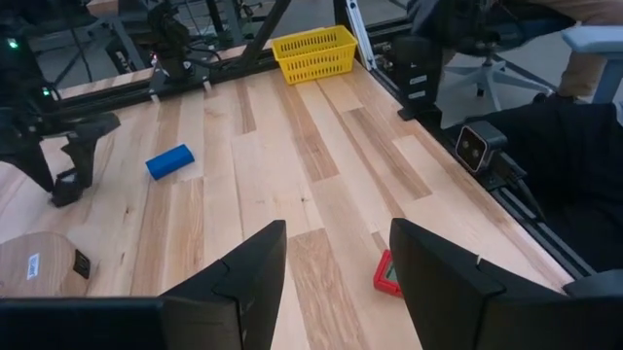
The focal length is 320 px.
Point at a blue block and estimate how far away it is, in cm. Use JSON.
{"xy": [176, 158], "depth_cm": 45.7}
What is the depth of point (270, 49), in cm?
69.1
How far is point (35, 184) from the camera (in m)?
0.486
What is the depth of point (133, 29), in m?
0.553
